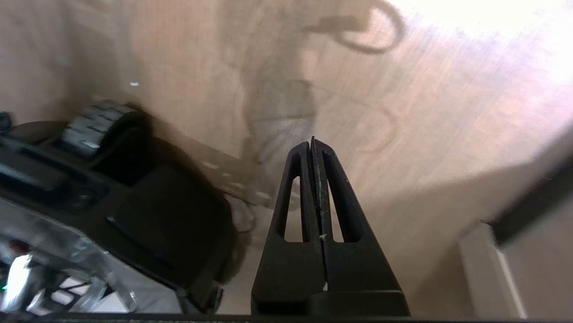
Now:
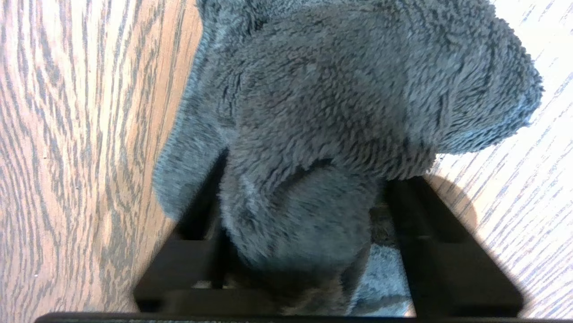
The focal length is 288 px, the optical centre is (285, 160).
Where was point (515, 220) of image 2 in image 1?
out of view
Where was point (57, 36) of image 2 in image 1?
out of view
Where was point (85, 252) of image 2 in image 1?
out of view
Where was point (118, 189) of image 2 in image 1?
out of view
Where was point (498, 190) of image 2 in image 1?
out of view
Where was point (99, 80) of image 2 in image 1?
out of view
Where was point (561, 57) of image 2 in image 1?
out of view
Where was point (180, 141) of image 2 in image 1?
out of view
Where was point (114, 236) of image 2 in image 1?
out of view
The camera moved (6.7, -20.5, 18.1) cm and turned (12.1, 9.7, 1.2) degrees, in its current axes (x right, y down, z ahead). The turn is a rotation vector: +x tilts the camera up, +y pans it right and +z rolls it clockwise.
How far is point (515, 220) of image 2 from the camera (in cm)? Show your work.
Match in image 1: out of view, so can't triangulate
Depth by eye ≈ 14.0 cm
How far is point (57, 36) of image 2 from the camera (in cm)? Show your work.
Match in image 1: out of view, so can't triangulate
Depth by eye ≈ 12.3 cm
